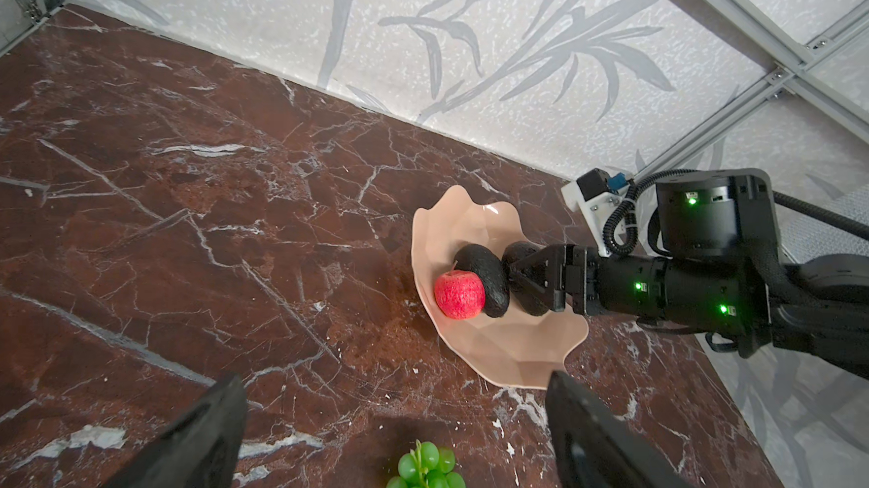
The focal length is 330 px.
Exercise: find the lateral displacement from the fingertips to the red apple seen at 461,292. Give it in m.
0.078 meters right, roughly.

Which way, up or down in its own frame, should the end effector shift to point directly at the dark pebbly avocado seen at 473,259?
It's down in the gripper's frame.

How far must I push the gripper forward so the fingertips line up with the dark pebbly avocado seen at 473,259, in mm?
About 285 millimeters.

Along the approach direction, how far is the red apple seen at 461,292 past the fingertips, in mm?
About 229 millimeters, forward only.

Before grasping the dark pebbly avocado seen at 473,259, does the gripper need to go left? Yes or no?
No.

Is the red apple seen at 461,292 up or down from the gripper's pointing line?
Shift down.

